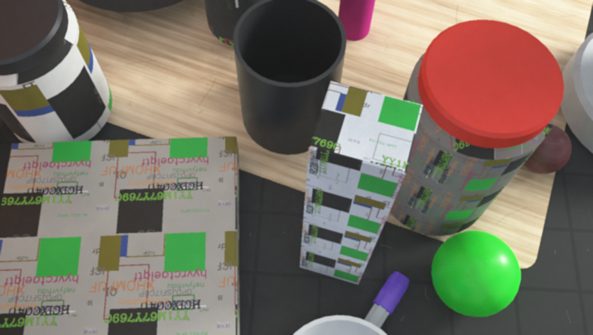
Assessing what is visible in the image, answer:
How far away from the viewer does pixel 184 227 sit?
423mm

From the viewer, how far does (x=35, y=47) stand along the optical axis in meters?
0.372

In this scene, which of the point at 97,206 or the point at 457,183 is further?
the point at 97,206

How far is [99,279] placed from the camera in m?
0.407

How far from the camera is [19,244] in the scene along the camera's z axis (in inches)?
16.38

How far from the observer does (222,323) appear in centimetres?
39.6

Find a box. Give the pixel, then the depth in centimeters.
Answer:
(354, 177), 27.9 centimeters

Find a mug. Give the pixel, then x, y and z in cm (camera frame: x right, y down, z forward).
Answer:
[287,57], at (-0.7, -8.6, 47.9)

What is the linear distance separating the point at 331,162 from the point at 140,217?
201mm

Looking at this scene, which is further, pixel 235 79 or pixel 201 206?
pixel 235 79

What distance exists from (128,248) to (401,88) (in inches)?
9.80

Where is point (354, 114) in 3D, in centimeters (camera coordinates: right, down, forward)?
(2.6, -2.4, 27.2)

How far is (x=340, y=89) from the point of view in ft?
0.911

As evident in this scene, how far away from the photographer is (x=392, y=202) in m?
0.290

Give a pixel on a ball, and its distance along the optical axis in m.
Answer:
(475, 273), 0.380 m

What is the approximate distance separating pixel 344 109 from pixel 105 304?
22.5 centimetres

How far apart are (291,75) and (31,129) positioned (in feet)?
0.663

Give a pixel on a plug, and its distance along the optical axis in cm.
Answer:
[387, 299], 41.6 cm

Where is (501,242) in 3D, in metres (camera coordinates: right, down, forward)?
(0.133, 0.049, 0.395)

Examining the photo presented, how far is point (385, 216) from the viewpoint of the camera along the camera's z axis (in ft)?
1.011

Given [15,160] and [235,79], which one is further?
[235,79]
